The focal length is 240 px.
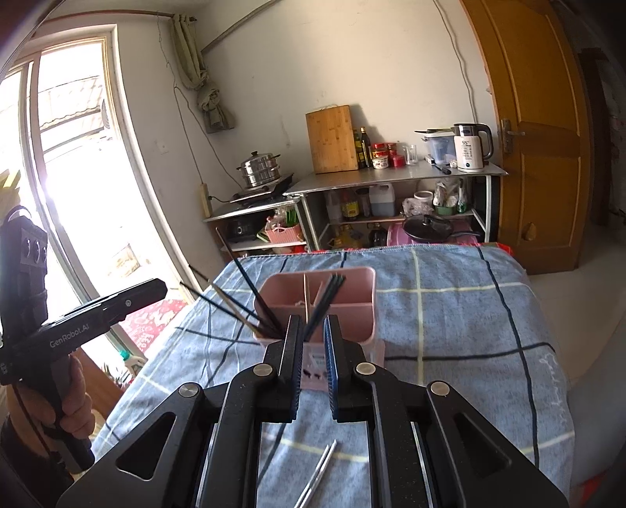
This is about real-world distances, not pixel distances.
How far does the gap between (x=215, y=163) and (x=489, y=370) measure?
73.77 inches

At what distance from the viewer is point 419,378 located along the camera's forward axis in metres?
0.272

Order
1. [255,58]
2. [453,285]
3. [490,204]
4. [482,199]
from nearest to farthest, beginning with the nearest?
1. [453,285]
2. [490,204]
3. [482,199]
4. [255,58]

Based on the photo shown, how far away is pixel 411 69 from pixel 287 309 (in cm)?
158.6

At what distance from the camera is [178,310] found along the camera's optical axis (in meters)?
1.872

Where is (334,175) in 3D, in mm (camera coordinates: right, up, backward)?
(146, 547, -1439)

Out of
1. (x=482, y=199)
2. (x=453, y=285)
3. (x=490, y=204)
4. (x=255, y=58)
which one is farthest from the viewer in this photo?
(x=255, y=58)

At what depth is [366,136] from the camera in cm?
135.2

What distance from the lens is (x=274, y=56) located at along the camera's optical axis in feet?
3.979

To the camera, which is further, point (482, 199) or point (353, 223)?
point (353, 223)

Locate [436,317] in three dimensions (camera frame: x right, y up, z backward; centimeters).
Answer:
(20.5, -9.0, -35.1)

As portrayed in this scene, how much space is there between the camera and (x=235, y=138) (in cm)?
164.1

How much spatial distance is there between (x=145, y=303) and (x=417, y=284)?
437 millimetres

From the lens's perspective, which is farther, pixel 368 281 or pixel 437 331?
pixel 437 331

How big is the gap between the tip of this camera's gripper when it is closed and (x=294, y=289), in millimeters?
204

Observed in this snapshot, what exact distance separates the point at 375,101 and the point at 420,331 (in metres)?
1.459

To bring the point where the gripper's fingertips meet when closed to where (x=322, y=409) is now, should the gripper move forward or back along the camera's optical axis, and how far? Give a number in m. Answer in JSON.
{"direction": "forward", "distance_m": 0.148}

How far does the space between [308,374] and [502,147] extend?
134.0 cm

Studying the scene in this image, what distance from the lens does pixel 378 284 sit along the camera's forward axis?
0.469 meters

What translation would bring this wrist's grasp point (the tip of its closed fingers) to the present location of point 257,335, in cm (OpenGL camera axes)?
(-6.8, -5.4, -15.5)

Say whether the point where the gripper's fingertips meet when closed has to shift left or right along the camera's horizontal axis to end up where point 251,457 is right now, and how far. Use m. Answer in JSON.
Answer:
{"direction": "left", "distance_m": 0.016}

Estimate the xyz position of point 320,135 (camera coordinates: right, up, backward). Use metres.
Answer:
(0.059, 0.839, -1.435)

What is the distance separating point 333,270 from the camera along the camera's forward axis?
12.10 inches

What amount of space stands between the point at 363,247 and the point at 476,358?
1479 millimetres

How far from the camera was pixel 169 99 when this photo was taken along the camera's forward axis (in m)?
1.127

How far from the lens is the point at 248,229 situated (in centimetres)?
162.5

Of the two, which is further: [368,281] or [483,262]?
[483,262]
